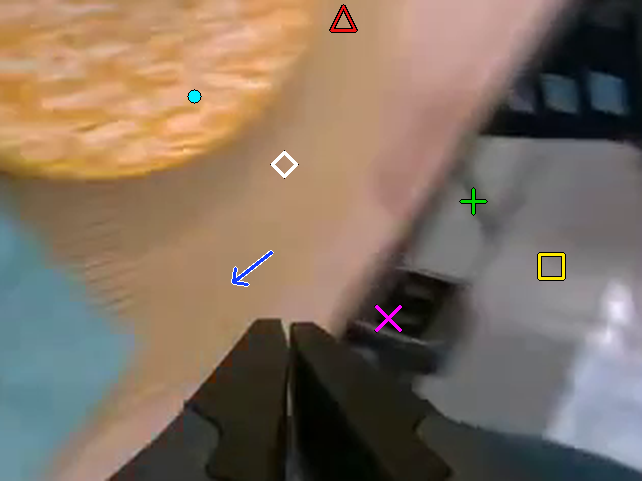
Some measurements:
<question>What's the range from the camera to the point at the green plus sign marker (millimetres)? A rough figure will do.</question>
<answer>2220 millimetres</answer>
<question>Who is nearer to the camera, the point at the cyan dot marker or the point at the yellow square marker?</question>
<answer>the point at the cyan dot marker</answer>
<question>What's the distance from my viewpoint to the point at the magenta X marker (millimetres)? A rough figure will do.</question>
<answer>351 millimetres</answer>
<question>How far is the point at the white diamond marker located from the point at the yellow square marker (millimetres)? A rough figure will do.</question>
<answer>2662 millimetres</answer>
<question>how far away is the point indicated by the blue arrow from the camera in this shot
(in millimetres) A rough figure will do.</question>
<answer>296 millimetres</answer>
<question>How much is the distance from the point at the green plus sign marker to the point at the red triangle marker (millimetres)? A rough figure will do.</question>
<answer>1947 millimetres</answer>
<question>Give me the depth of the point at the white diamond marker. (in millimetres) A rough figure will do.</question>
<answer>312 millimetres</answer>
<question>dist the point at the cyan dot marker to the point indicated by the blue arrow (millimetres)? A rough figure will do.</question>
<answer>88 millimetres</answer>
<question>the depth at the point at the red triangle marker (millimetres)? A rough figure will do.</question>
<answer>330 millimetres</answer>
